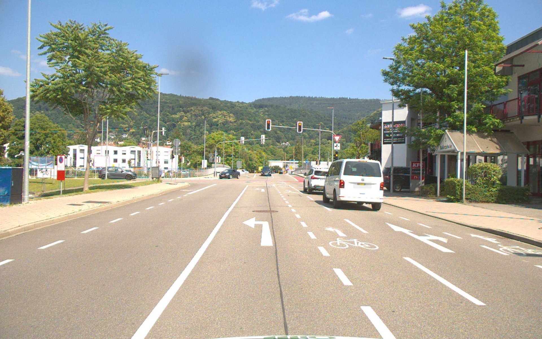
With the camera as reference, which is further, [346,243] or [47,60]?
[47,60]

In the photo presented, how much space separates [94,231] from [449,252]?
25.8 ft

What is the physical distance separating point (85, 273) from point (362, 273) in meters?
4.05

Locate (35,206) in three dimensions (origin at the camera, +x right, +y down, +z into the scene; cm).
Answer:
(-784, 124, 1492)

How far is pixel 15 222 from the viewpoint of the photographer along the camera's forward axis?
37.2 feet

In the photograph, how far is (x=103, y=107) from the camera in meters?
23.2

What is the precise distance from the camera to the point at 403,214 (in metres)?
16.6

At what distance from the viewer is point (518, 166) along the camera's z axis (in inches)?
1072

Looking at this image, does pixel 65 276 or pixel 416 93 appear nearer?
pixel 65 276

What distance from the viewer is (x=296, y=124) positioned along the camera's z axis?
149 ft

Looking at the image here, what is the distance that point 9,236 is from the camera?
9938 mm

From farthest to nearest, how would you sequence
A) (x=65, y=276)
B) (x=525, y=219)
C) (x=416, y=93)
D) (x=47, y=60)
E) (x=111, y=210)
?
(x=416, y=93)
(x=47, y=60)
(x=111, y=210)
(x=525, y=219)
(x=65, y=276)

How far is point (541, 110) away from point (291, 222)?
53.4ft

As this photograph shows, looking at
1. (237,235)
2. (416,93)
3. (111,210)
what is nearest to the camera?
(237,235)

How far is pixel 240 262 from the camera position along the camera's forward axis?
7334 millimetres

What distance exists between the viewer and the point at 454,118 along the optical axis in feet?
81.6

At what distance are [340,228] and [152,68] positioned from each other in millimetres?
17088

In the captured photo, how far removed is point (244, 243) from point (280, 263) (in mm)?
2072

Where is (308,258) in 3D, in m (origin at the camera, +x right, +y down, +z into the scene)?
(0.55, 1.47, 7.68)

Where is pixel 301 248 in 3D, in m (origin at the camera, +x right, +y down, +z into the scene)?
(0.49, 1.48, 8.73)

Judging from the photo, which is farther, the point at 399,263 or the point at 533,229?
the point at 533,229

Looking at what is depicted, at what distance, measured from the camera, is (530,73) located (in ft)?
85.8

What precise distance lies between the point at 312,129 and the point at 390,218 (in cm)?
3127
